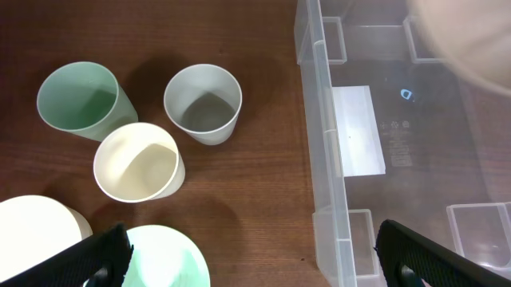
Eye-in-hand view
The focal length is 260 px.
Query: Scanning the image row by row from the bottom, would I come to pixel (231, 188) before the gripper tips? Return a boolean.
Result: False.
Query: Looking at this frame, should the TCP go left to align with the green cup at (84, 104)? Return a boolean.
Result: True
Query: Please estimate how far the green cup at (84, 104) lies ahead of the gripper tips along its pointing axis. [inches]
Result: 8.9 in more.
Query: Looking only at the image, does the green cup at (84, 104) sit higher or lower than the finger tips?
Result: The green cup at (84, 104) is higher in the image.
